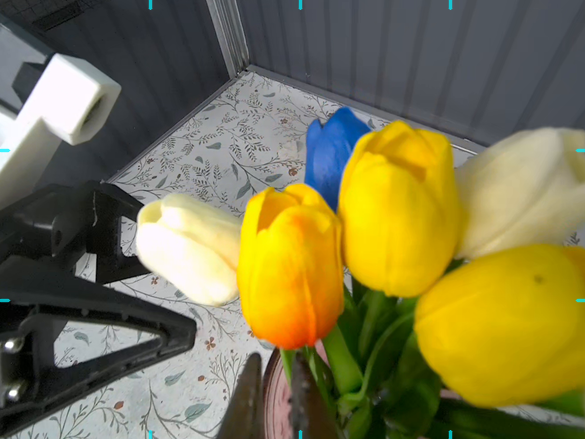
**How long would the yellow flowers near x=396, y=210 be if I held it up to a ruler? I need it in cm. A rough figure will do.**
4 cm

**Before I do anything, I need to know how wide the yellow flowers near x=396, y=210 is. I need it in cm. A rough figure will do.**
3 cm

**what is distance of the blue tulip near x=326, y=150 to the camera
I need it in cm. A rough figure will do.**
10 cm

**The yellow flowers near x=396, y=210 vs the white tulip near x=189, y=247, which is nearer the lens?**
the yellow flowers

